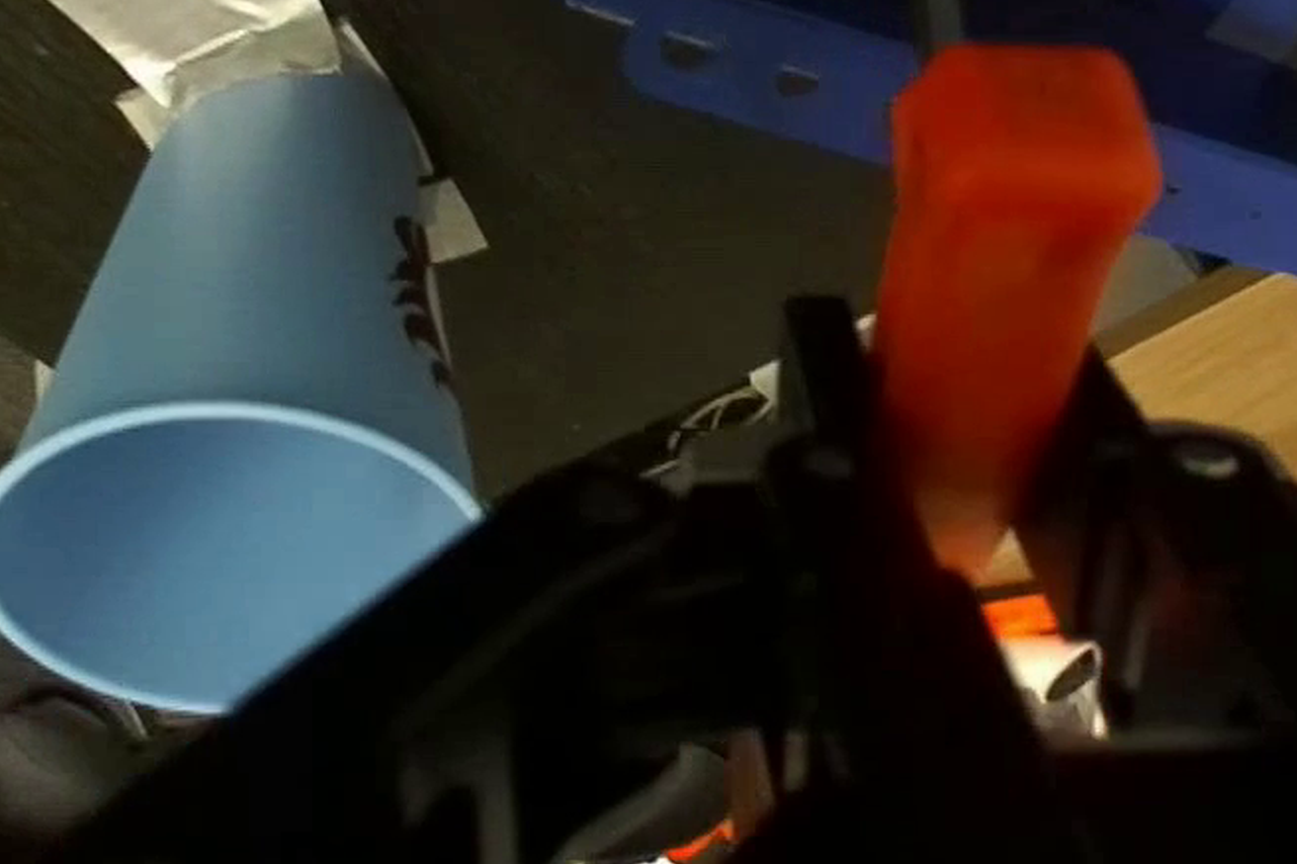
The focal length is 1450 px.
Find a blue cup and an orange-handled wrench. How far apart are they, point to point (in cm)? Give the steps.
Blue cup: at (259, 267), depth ≈ 26.3 cm
Orange-handled wrench: at (1021, 169), depth ≈ 12.0 cm
Difference in the image plane ≈ 10.6 cm
Depth difference = 26.3 − 12.0 = 14.3 cm
Distance = √(difference in the image plane² + depth difference²) = √(10.6² + 14.3²) = 17.8 cm
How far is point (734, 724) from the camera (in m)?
0.125
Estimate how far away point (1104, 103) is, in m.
0.125
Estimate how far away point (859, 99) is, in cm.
28.5
